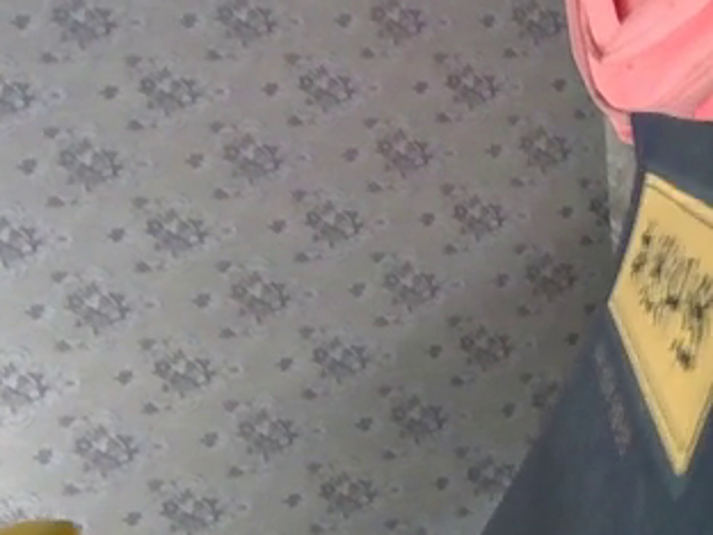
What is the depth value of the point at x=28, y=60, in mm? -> The depth is 725mm.
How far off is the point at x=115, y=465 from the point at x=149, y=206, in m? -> 0.21m
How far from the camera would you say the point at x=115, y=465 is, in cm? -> It's 75cm away.
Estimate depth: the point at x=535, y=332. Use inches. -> Roughly 31in.
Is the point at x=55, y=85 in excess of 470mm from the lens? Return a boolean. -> true
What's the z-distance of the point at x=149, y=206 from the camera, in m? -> Maybe 0.74m.
